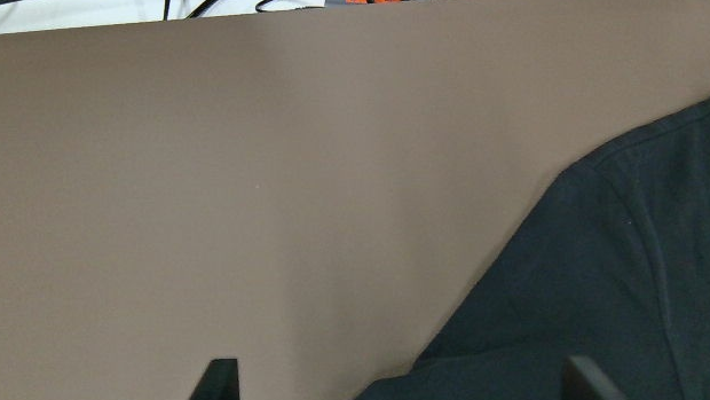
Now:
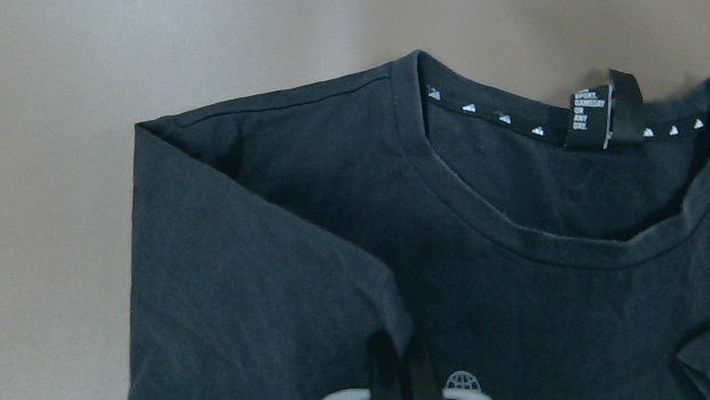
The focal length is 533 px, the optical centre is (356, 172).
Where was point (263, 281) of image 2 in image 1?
out of view
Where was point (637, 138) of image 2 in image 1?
out of view
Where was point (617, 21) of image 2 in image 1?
out of view
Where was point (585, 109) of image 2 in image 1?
out of view
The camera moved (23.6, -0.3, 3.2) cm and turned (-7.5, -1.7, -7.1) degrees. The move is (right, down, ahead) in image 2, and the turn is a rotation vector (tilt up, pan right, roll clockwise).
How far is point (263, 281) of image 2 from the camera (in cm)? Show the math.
In image 1: out of view, so can't triangulate
Depth ≈ 22.5 cm
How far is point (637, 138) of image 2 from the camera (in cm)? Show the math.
In image 1: out of view, so can't triangulate
Depth ≈ 29.9 cm
